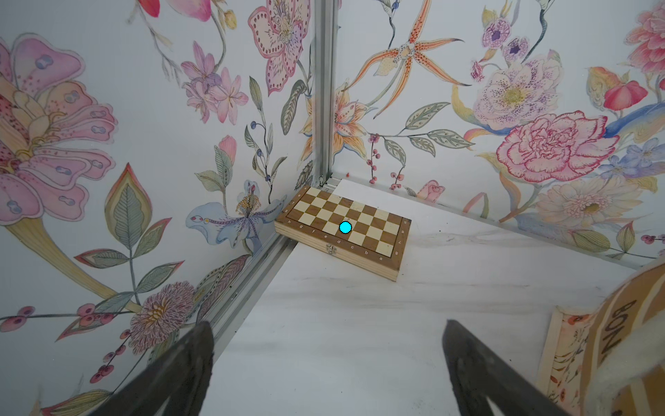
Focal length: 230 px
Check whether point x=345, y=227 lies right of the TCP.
yes

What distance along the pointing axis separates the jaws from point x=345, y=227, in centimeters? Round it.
approximately 31 centimeters

